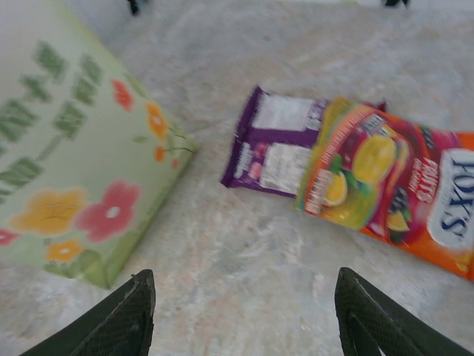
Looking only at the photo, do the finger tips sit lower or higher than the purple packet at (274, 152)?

Lower

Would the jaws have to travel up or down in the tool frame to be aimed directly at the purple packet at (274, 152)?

Down

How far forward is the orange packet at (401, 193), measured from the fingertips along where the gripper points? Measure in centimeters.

14.4 centimeters

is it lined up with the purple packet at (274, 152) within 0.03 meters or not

No

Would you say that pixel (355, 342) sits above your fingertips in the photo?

No

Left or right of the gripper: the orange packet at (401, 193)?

Right

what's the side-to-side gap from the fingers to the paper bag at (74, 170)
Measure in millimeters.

126 millimeters to the left

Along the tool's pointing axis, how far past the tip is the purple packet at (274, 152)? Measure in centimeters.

22.1 centimeters

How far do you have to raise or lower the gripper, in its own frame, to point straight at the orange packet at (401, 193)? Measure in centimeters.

4.4 centimeters down

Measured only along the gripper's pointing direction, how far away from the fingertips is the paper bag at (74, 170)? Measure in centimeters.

12.2 centimeters

